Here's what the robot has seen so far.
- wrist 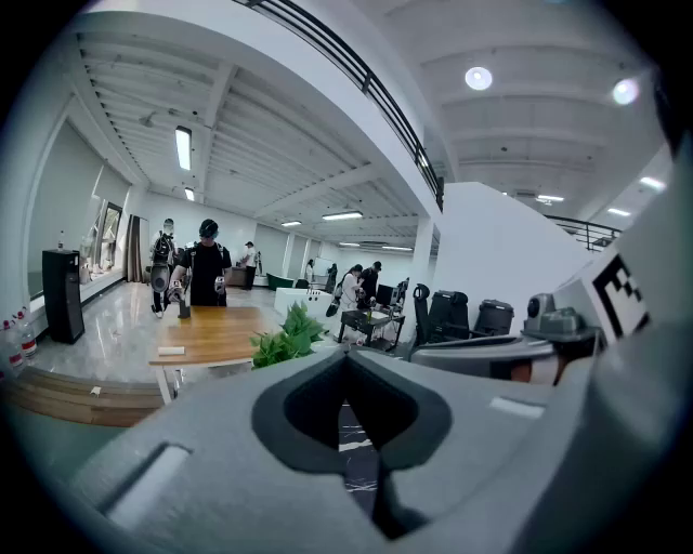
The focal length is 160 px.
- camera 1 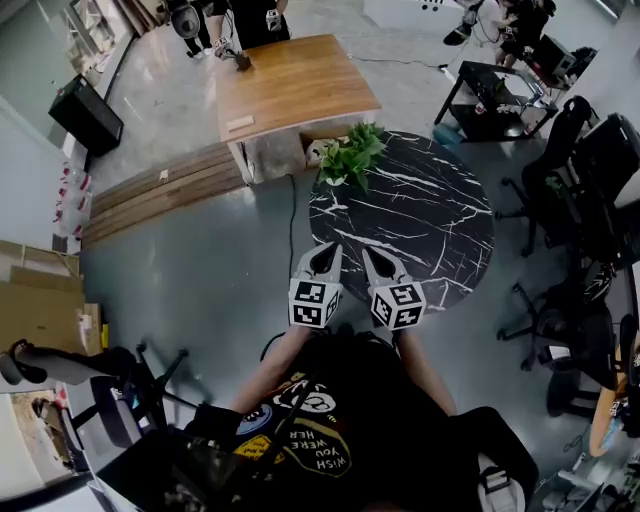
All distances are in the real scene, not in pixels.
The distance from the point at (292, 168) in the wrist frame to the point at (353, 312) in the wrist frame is 2.5 m.
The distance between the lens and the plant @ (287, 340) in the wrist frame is 0.4 m.
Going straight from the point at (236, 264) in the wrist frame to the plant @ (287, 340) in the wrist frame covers 6.1 m.
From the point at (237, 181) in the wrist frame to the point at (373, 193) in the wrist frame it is 3.0 m.
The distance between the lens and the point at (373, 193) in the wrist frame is 2.9 m.
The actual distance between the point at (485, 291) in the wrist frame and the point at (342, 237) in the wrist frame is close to 5.2 m.
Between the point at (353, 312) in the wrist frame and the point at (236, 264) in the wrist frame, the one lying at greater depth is the point at (236, 264) in the wrist frame.
